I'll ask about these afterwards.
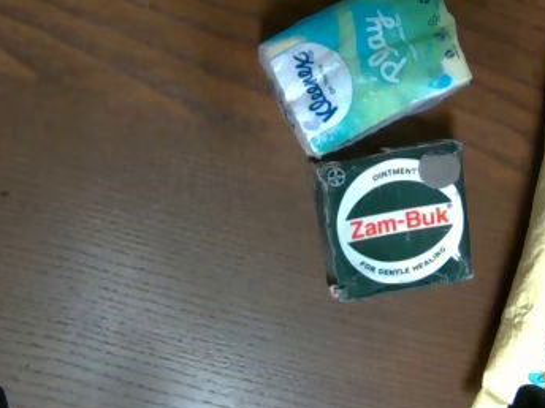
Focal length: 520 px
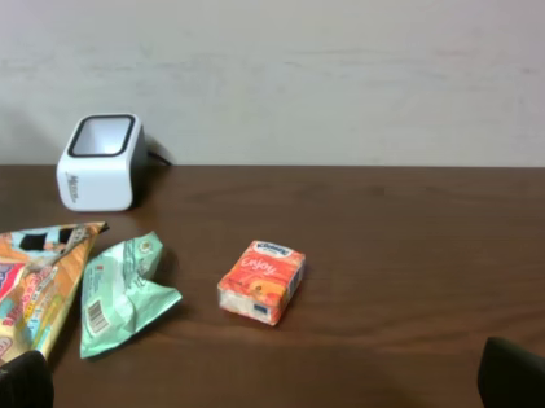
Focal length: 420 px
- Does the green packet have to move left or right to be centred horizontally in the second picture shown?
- right
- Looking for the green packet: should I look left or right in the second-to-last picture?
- right
